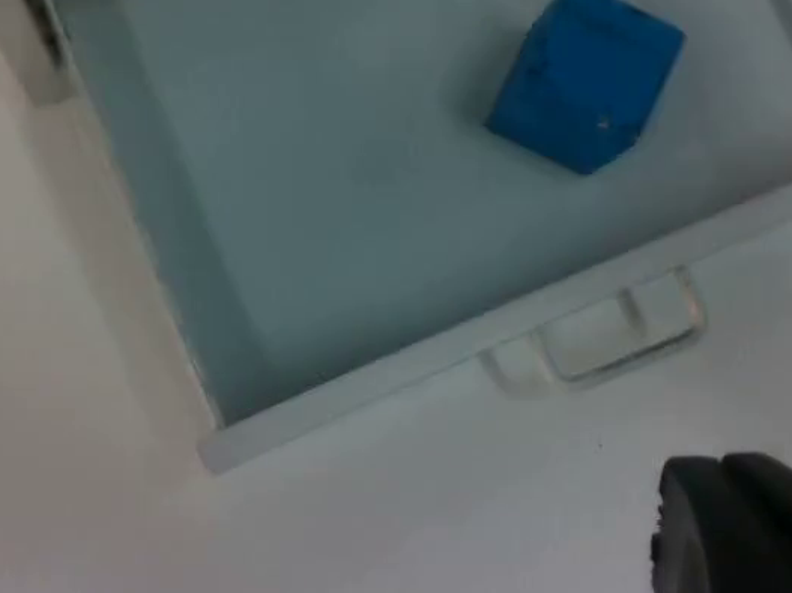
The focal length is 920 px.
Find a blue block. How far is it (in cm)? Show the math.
Pixel: (583, 86)
Edges: (549, 157), (623, 1)
Span in pixels = √((623 - 549)² + (157 - 1)²) = 173 px
Real span ≈ 6.9 cm
Distance from the camera = focal length · real span / span in pixels = 920 · 6.9 / 173 = 36.7 cm
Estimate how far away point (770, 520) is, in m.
0.10
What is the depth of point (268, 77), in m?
0.41
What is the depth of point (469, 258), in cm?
38.5
